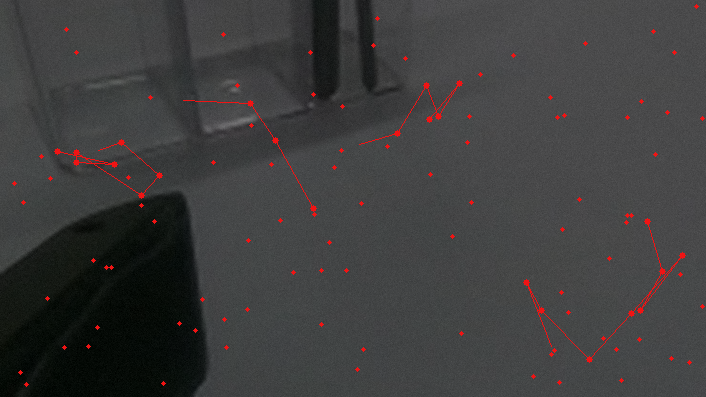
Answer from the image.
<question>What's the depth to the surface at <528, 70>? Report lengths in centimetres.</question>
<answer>33.9 cm.</answer>
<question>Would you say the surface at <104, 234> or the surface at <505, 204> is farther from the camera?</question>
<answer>The surface at <505, 204>.</answer>
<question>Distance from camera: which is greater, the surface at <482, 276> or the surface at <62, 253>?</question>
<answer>The surface at <482, 276>.</answer>
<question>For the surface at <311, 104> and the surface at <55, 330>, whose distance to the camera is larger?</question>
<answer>The surface at <311, 104>.</answer>
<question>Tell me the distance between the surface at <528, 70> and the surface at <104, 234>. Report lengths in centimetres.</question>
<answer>27.7 cm.</answer>
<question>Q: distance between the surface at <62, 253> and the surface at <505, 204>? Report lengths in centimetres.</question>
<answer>20.0 cm.</answer>
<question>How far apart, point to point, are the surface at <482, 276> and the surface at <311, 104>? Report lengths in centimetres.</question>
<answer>10.2 cm.</answer>
